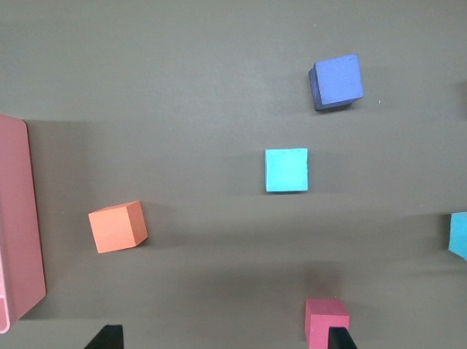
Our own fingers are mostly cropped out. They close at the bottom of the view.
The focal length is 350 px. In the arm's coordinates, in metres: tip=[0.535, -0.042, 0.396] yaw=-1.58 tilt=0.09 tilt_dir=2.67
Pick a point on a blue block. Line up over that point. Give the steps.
Blue block: pixel (286, 169)
Spot straight below the gripper: (253, 199)
Error right in the image ≈ 0.051 m
Error up in the image ≈ 0.050 m
Image right, in the arm's axes = (cos(yaw), sin(yaw)) = (cos(-1.58), sin(-1.58)) = (-0.009, -1.000)
Image up, in the arm's axes = (-sin(yaw), cos(yaw)) = (1.000, -0.009)
Move = error right × image right + error up × image up = 0.051 × (-0.009, -1.000) + 0.050 × (1.000, -0.009) = (0.050, -0.051) m
Target = tip + move = (0.535, -0.042) + (0.050, -0.051) = (0.585, -0.093) m
Length of the move = √(0.050² + (-0.051)²) = 0.071 m
Lined up before moving (within 0.02 m)? 0.071 ≥ 0.02, so no
